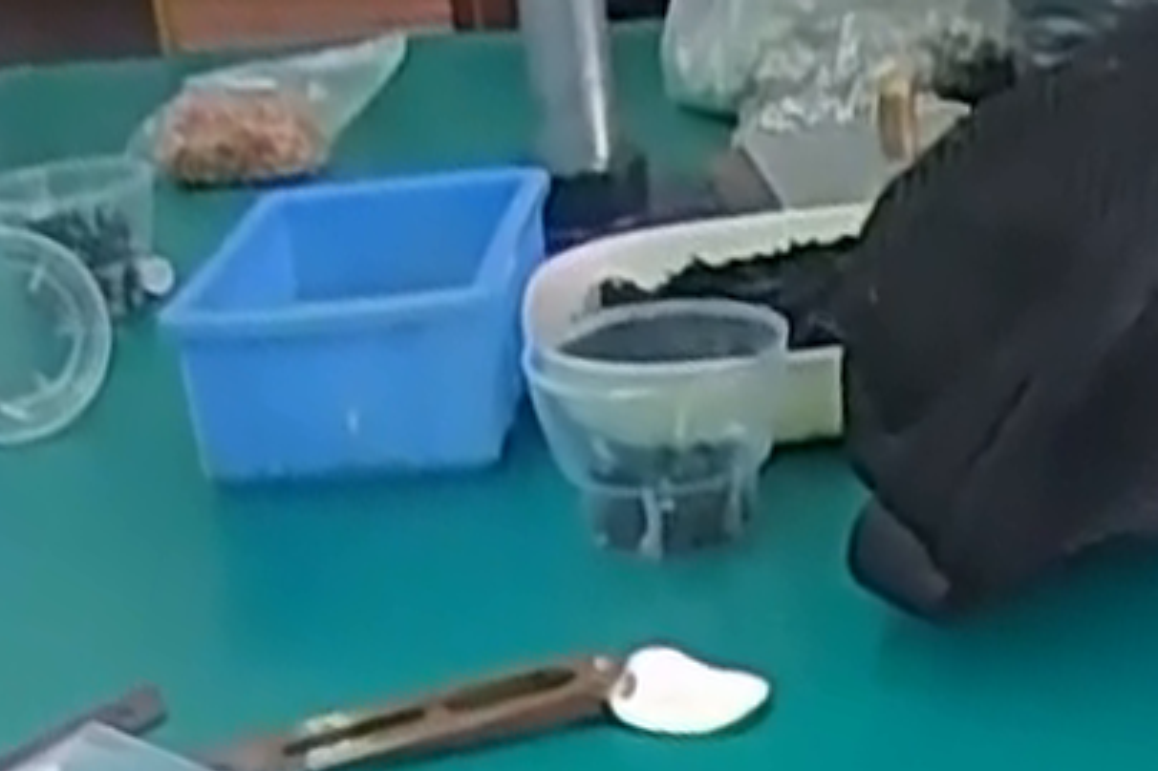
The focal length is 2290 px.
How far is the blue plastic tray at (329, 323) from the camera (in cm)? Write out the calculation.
Edges: (159, 323), (518, 323)
Physical span ≈ 10.6 cm
Span in the image = 518 - 159 = 359 px
Depth = focal length · physical span / span in the image = 2290 · 10.6 / 359 = 67.6 cm
